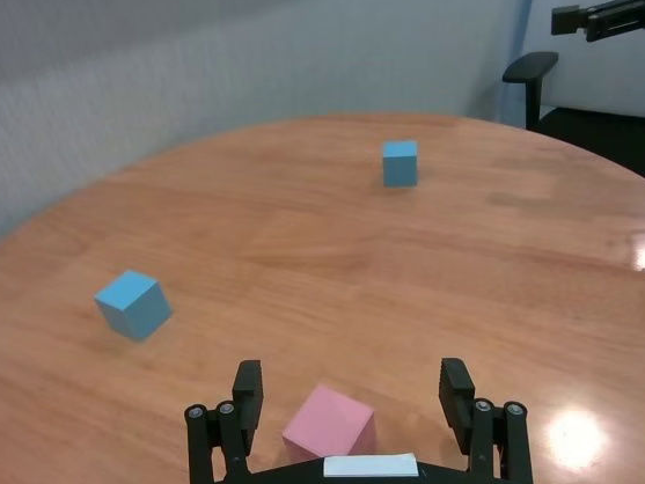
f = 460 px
What is the depth value of the spot at <467, 70>?
[A] 1.108 m
[B] 0.539 m
[A] 1.108 m
Give the depth of the spot at <42, 320> relative to the camera.
[A] 0.325 m
[B] 0.533 m
[A] 0.325 m
Estimate the real-world distance between the spot at <59, 155> and the spot at <42, 320>.
[A] 0.221 m
[B] 0.106 m
[A] 0.221 m
The spot at <59, 155>: more than 0.3 m from the lens or not?
[A] Yes
[B] No
[A] Yes
Please report the distance between the lens and the spot at <34, 205>.
[A] 0.470 m
[B] 0.323 m
[A] 0.470 m
Next, the distance between the spot at <464, 291> and the spot at <34, 205>.
[A] 0.879 m
[B] 0.435 m
[C] 1.773 m
[D] 3.577 m
[B] 0.435 m
